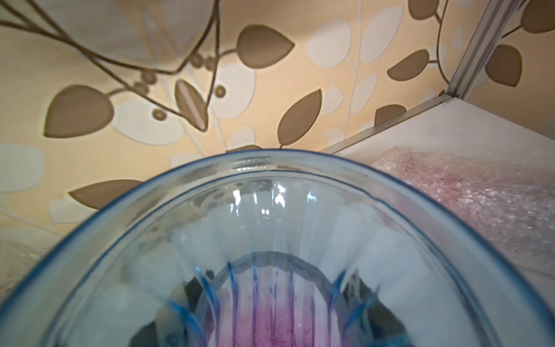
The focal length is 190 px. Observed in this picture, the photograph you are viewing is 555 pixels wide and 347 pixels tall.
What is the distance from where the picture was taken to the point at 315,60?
1.030ft

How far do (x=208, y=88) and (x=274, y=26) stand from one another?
120mm

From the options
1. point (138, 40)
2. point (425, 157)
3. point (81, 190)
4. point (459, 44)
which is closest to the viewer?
point (138, 40)

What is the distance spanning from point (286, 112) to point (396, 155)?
187 mm

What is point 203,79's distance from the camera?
0.878 feet

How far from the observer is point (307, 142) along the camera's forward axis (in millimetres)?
417

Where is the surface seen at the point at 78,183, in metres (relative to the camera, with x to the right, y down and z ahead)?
(-0.290, 0.016, 0.284)

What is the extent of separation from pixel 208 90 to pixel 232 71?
43 mm

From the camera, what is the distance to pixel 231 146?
0.351 m

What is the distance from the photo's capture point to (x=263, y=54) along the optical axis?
10.95 inches

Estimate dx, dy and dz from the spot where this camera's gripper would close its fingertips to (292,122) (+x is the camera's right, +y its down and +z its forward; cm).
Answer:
(3.1, -13.9, 27.4)

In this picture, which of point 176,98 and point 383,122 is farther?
point 383,122

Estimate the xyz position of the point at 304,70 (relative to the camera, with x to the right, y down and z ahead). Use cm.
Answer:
(4.6, -15.6, 31.7)

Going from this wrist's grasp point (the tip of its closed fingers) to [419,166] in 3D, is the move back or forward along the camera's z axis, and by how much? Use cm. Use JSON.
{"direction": "forward", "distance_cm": 15.1}

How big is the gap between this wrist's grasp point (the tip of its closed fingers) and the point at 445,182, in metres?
0.253

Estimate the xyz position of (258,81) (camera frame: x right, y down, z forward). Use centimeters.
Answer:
(-2.8, -13.1, 29.9)

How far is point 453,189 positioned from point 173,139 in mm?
386

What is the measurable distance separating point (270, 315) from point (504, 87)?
641mm

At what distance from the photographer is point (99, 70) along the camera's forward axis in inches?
8.68

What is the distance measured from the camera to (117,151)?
280 mm

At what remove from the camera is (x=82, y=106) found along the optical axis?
23.3cm

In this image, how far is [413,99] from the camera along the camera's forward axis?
0.461 metres

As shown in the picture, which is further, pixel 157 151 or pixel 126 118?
pixel 157 151

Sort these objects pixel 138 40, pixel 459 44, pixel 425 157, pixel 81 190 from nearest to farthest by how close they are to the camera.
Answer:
pixel 138 40
pixel 425 157
pixel 81 190
pixel 459 44

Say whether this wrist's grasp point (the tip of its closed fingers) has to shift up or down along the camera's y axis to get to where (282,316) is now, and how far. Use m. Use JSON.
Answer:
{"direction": "down", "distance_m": 0.086}

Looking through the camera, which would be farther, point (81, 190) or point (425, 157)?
point (81, 190)

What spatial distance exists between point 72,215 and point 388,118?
0.644 metres
